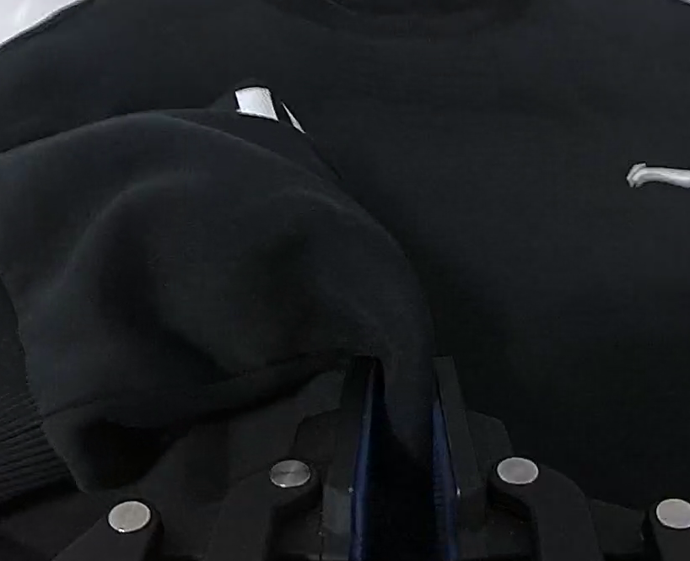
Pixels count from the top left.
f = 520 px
1. depth from camera for the spot at (97,318)
Report lengths in metres. Return JSON.
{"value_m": 0.114}
2. Measured from the camera, is the spot at (187,75) farther than the spot at (203,327)? Return JSON.
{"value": true}
3. What's the depth of the spot at (152,274) in this frame in metres? Return JSON.
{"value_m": 0.116}
4. Can you estimate how far the spot at (97,318) is from the spot at (187,75) in metres? Return JSON.
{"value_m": 0.156}
5. In this photo, does the spot at (247,185) lie less than 0.2 metres from the point the shot was taken from? Return JSON.
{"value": true}
6. Tell me the distance between the spot at (247,185) and the spot at (203,327). Report lengths in metres. Return JSON.
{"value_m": 0.034}
7. Could you estimate how far the spot at (278,185) is from the camera in metres? Return JSON.
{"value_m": 0.120}
8. The spot at (135,137) is how far from the camera in metres? Return JSON.
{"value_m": 0.127}
